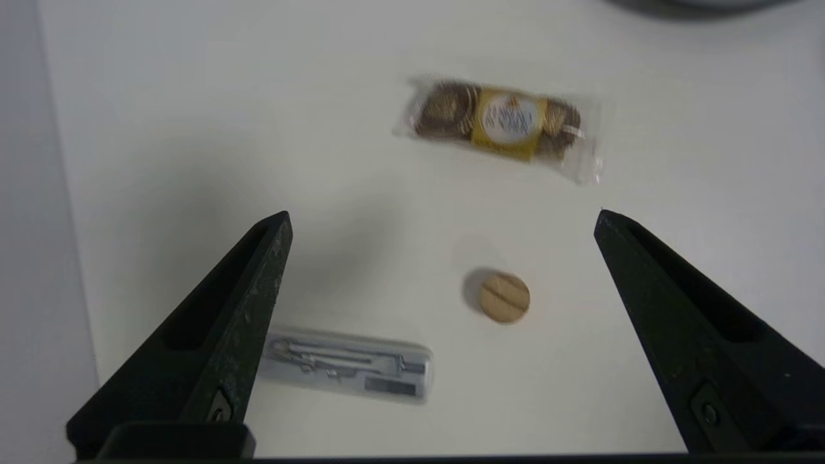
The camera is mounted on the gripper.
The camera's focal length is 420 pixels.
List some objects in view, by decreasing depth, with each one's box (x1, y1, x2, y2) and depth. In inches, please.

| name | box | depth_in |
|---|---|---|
| dark round object | [415, 82, 480, 140] | 10.9 |
| clear plastic case | [258, 327, 432, 403] | 10.8 |
| dark round object | [538, 99, 581, 157] | 10.6 |
| packaged chocolate snack | [403, 79, 602, 184] | 10.5 |
| round wooden cork | [480, 273, 530, 324] | 10.4 |

